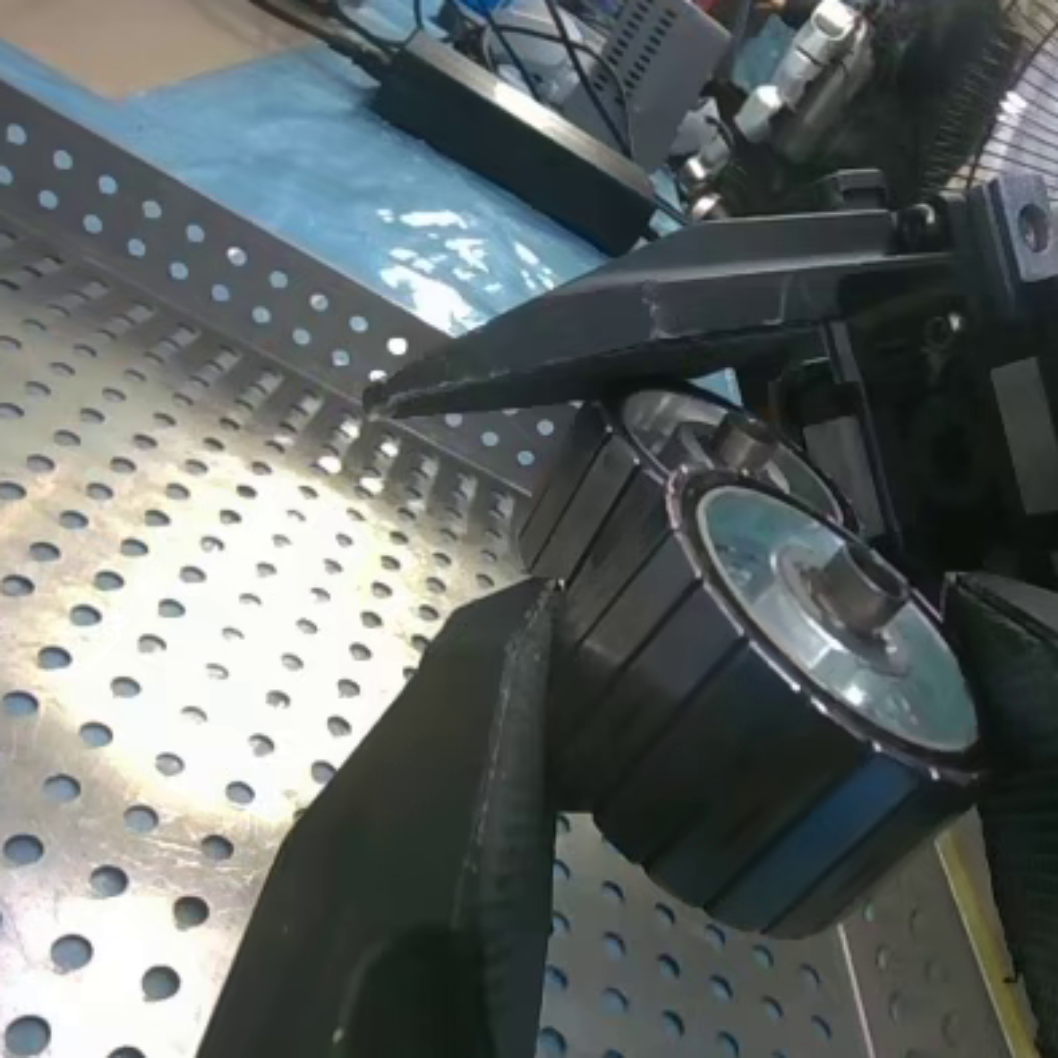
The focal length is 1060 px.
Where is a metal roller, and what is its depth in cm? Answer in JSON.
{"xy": [766, 731], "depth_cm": 8.3}
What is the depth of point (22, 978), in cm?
15.8
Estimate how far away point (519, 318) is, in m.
0.116
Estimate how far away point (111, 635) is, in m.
0.221
